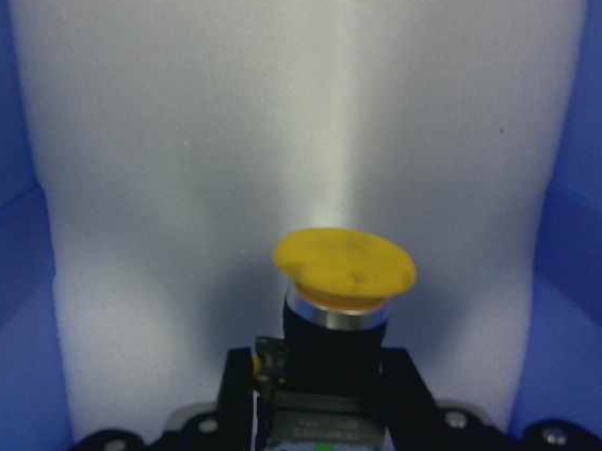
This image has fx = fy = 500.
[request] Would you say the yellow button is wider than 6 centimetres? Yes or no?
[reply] No.
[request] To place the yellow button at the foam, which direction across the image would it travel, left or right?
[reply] left
